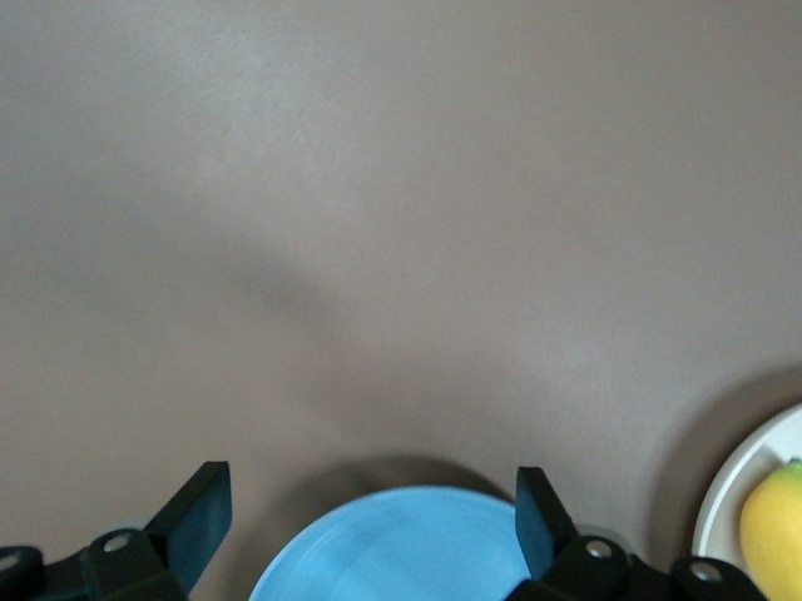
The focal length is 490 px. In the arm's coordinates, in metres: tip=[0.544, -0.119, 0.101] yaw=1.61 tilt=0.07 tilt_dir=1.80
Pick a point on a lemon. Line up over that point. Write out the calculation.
Lemon: at (772, 507)
Where the gripper would land: (374, 403)
Offset right in the picture ≈ 0.209 m
Offset up in the picture ≈ -0.056 m
Picture right, in the arm's axes = (cos(yaw), sin(yaw)) = (cos(1.61), sin(1.61)) = (-0.039, 0.999)
Picture up, in the arm's axes = (-sin(yaw), cos(yaw)) = (-0.999, -0.039)
Move = offset right × picture right + offset up × picture up = 0.209 × (-0.039, 0.999) + (-0.056) × (-0.999, -0.039) = (0.048, 0.211) m
Target = tip + move = (0.544, -0.119) + (0.048, 0.211) = (0.592, 0.092) m
Length of the move = √(0.048² + 0.211²) = 0.216 m
Lined up to begin with (within 0.02 m)? 0.216 ≥ 0.02, so no
